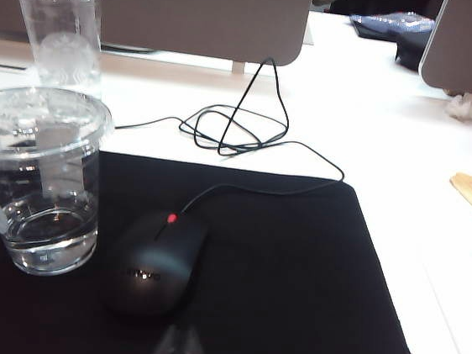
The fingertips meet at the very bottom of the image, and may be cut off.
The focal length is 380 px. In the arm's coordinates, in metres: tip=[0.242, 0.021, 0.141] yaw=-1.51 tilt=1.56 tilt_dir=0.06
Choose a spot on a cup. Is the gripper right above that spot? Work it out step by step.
Cup: pixel (39, 187)
Where the gripper would land: below the image
Error right in the image ≈ -0.093 m
Error up in the image ≈ 0.123 m
Image right, in the arm's axes = (cos(yaw), sin(yaw)) = (cos(-1.51), sin(-1.51)) = (0.061, -0.998)
Image up, in the arm's axes = (-sin(yaw), cos(yaw)) = (0.998, 0.061)
Move = error right × image right + error up × image up = -0.093 × (0.061, -0.998) + 0.123 × (0.998, 0.061) = (0.117, 0.100) m
New position = tip + move = (0.242, 0.021) + (0.117, 0.100) = (0.359, 0.121) m
Distance to move = √(0.117² + 0.100²) = 0.154 m
Lined up (within 0.02 m)? 0.154 ≥ 0.02, so no
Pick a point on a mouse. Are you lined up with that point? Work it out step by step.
Mouse: pixel (151, 266)
Where the gripper would land: below the image
Error right in the image ≈ -0.028 m
Error up in the image ≈ 0.120 m
Image right, in the arm's axes = (cos(yaw), sin(yaw)) = (cos(-1.51), sin(-1.51)) = (0.061, -0.998)
Image up, in the arm's axes = (-sin(yaw), cos(yaw)) = (0.998, 0.061)
Move = error right × image right + error up × image up = -0.028 × (0.061, -0.998) + 0.120 × (0.998, 0.061) = (0.118, 0.035) m
New position = tip + move = (0.242, 0.021) + (0.118, 0.035) = (0.360, 0.056) m
Distance to move = √(0.118² + 0.035²) = 0.123 m
Lined up (within 0.02 m)? 0.123 ≥ 0.02, so no
